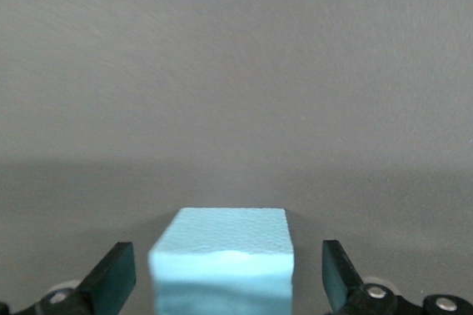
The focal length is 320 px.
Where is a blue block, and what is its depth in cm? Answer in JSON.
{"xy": [222, 262], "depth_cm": 13.2}
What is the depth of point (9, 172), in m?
0.178
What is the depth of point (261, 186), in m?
0.176
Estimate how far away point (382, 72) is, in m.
0.168
